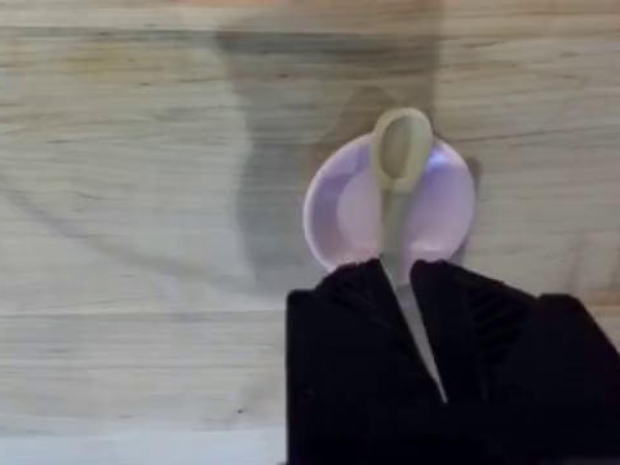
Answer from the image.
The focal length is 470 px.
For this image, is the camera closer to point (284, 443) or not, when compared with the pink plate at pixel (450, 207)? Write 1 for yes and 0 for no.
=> 0
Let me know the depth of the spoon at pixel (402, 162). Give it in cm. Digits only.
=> 19.8
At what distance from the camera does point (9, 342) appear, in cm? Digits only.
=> 24.2
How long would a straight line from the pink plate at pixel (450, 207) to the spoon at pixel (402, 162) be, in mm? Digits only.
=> 38
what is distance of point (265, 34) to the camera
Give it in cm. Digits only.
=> 18.6
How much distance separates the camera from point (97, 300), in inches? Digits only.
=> 9.2
